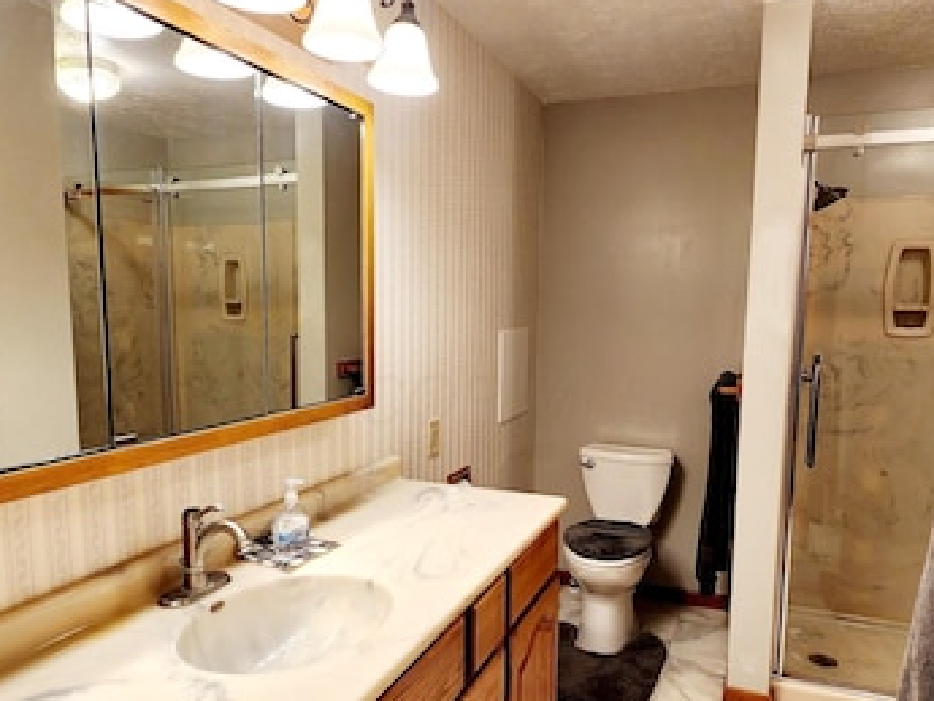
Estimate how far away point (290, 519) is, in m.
1.474
